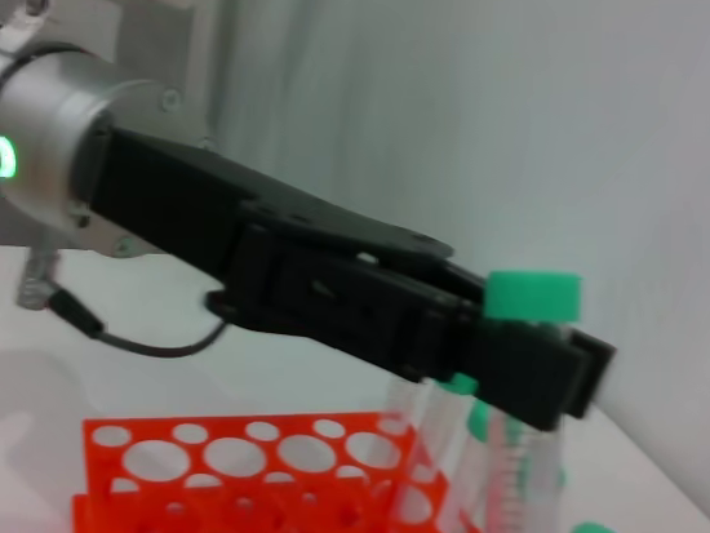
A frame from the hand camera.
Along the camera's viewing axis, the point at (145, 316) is 52.9 centimetres out.
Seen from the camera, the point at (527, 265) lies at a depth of 65.6 centimetres.
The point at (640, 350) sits 54.8 centimetres from the camera.
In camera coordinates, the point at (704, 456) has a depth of 50.1 centimetres.
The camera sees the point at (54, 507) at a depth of 37.0 centimetres.
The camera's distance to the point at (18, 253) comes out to 57.3 centimetres.
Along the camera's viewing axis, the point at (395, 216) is 85.2 centimetres out.
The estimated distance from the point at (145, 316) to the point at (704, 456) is 37.3 centimetres.
